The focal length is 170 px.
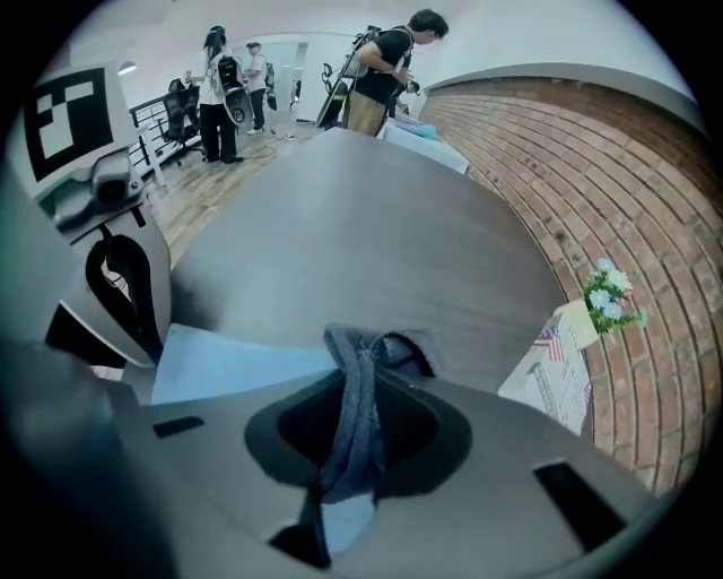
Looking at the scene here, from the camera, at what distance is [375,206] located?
0.24 meters

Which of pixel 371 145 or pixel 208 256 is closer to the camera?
pixel 208 256

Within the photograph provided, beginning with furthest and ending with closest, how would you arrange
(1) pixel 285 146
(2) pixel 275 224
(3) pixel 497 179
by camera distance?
(1) pixel 285 146
(3) pixel 497 179
(2) pixel 275 224

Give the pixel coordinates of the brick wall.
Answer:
(564, 160)

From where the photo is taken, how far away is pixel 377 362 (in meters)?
0.10

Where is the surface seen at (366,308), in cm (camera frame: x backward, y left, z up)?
(-15.3, -0.4, -1.9)

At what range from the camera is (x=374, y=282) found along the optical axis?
170 millimetres

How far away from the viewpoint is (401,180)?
0.32m

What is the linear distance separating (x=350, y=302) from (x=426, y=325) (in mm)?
78

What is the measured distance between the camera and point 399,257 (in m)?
0.20

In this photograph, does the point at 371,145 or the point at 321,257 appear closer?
the point at 321,257

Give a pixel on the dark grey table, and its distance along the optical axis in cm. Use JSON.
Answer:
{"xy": [362, 215], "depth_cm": 22.2}

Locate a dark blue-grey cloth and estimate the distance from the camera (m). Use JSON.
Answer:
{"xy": [358, 374], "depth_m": 0.093}

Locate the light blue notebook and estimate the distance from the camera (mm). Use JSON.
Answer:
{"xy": [227, 363], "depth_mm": 94}

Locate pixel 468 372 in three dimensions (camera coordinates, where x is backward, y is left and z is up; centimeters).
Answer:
(-14.3, -10.5, -8.5)

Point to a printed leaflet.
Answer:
(552, 379)

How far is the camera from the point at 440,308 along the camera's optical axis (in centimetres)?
17.4

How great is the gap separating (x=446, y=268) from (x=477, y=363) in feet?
0.40

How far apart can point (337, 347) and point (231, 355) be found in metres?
0.08

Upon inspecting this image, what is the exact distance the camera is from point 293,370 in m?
0.10

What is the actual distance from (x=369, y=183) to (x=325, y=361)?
29.2 cm

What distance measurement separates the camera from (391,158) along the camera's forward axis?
39.4cm
